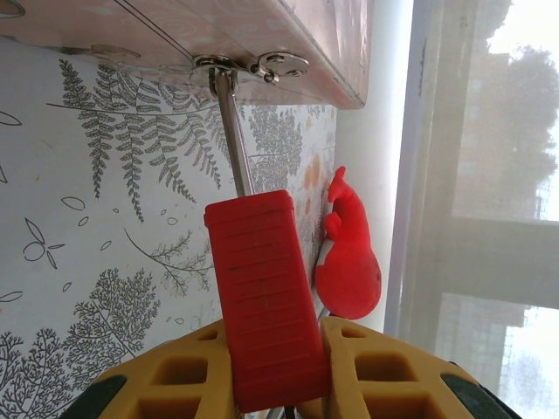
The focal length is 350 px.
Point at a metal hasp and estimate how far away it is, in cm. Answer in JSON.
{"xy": [262, 65], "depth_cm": 9.9}
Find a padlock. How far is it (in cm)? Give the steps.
Location: (262, 297)
Opposite edges: (211, 243), (296, 229)
Size in pixels = √((296 − 211)² + (243 − 229)²) = 86 px
Physical size ≈ 1.9 cm
Depth = focal length × physical size / size in pixels = 350 × 1.9 / 86 = 7.7 cm
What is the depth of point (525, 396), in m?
0.716
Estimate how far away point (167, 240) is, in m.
0.178
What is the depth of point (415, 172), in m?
0.642
